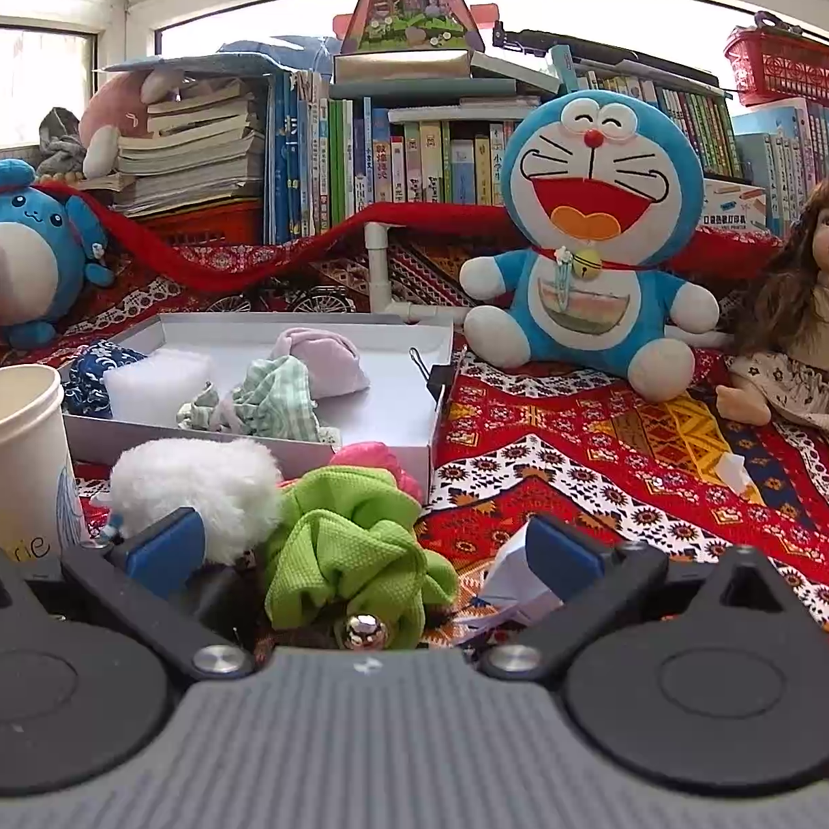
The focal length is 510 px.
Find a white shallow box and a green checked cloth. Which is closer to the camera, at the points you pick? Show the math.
White shallow box: pixel (396, 413), depth ≈ 34.0 cm
Green checked cloth: pixel (343, 539), depth ≈ 16.1 cm
Compare the depths: 16.1 < 34.0
Closer: green checked cloth
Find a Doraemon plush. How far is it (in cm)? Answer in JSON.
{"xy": [600, 179], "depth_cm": 32.5}
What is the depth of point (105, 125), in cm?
54.6
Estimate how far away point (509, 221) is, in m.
0.473
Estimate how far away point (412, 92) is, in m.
0.506
